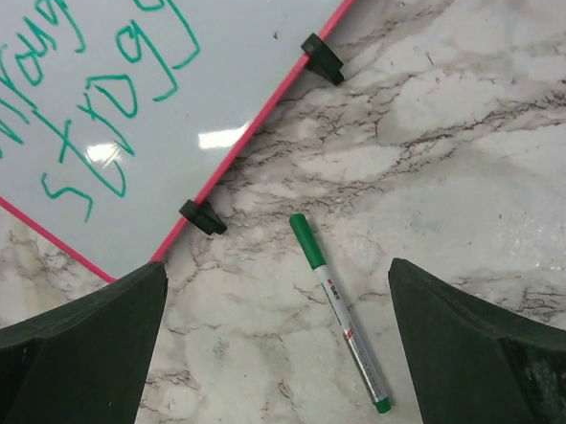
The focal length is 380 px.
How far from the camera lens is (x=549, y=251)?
0.694ft

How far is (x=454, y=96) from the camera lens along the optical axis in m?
0.25

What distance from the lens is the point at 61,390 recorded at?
0.262ft

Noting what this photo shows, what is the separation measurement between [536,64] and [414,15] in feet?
0.30

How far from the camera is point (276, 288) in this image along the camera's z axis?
0.934 ft

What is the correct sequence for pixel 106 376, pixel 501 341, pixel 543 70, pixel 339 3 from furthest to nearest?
pixel 339 3 → pixel 543 70 → pixel 106 376 → pixel 501 341

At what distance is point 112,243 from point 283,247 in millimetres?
140

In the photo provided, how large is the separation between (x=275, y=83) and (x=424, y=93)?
0.11 metres

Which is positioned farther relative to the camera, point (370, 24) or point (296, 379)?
point (370, 24)

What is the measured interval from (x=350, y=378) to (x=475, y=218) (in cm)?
13.3

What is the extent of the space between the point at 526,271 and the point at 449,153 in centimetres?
8.6

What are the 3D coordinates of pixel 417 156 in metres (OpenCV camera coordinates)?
(0.091, -0.038, 0.255)

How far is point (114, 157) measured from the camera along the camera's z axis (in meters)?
0.29

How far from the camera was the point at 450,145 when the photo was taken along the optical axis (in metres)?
0.25

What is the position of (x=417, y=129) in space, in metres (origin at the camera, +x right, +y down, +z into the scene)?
(0.092, -0.057, 0.258)

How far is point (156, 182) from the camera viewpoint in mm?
296

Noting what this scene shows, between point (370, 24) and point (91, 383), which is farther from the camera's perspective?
point (370, 24)

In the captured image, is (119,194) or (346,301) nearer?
(346,301)

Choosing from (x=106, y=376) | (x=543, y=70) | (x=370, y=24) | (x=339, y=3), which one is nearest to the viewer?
(x=106, y=376)

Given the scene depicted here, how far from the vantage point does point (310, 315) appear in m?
0.27

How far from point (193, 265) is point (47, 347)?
25.0cm

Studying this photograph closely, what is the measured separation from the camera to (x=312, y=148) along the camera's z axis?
11.46 inches

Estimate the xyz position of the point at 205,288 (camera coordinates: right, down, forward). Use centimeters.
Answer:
(-6.5, 6.4, 31.3)
